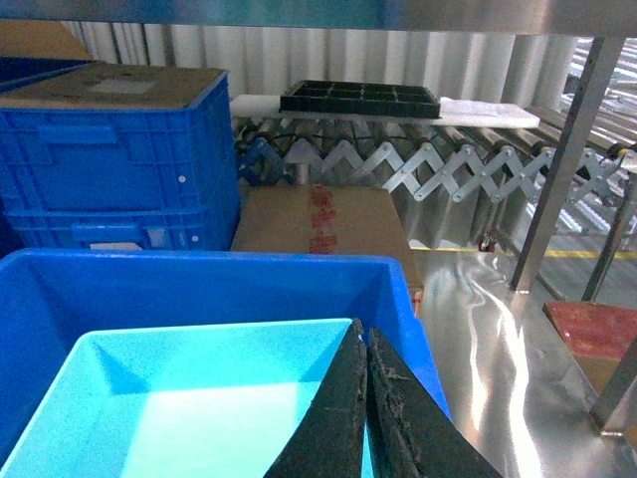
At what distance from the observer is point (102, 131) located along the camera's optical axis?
564 millimetres

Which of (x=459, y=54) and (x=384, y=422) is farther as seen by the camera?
(x=459, y=54)

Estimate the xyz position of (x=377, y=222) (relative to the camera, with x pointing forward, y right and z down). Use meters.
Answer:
(0.932, 0.123, -0.058)

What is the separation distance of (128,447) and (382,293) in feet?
1.096

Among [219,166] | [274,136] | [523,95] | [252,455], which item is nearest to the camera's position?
[252,455]

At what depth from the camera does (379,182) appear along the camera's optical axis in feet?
3.681

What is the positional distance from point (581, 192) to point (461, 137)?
37.5cm

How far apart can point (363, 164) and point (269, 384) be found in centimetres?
73.1

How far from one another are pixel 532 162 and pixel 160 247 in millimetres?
961

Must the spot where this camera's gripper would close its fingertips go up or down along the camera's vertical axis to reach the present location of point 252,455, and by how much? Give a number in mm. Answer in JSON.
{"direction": "down", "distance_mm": 206}

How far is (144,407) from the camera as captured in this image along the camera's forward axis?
0.483 metres

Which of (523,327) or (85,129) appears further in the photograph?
(523,327)

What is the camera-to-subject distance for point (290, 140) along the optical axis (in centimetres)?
111.6

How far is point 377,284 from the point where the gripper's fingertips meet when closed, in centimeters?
39.5

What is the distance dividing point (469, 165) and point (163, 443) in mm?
971

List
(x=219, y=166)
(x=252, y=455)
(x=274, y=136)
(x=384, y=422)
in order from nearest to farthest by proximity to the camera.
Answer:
1. (x=384, y=422)
2. (x=252, y=455)
3. (x=219, y=166)
4. (x=274, y=136)

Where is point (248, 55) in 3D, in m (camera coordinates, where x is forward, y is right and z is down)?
(1.575, -0.303, -0.763)

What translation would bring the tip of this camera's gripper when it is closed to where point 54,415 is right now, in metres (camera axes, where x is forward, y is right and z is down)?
(0.282, -0.270, 0.140)

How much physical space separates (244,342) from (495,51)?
1522 mm

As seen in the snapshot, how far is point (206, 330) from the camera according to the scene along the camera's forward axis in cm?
45.4

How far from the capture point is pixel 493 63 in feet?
4.976

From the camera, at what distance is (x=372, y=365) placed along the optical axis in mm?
83

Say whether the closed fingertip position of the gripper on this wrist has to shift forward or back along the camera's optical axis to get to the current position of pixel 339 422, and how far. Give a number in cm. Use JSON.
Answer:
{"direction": "back", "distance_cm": 3.3}

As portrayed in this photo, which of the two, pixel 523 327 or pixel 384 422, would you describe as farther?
pixel 523 327

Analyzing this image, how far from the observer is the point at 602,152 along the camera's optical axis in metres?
1.119

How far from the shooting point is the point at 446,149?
109.9 cm

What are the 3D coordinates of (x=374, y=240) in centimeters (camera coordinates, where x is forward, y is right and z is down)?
(87.0, 10.8, -1.5)
